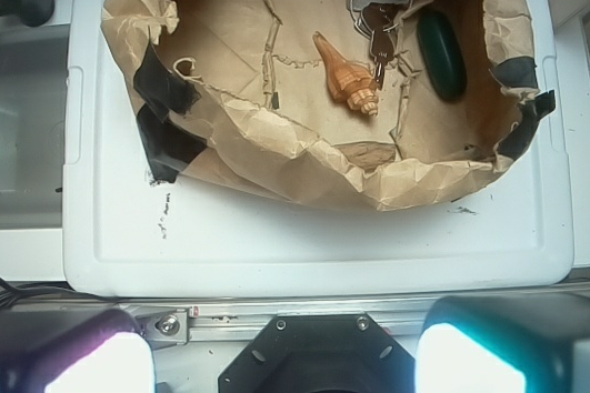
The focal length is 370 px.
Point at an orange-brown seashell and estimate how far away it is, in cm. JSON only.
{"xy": [346, 76], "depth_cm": 27.3}
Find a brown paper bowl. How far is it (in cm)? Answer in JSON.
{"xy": [270, 142], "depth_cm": 17.5}
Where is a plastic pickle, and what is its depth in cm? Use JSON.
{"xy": [442, 54], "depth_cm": 27.7}
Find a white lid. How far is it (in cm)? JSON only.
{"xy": [302, 252], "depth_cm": 28.7}
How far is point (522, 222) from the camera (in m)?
0.284
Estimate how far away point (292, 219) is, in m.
0.290
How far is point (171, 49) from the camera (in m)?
0.302
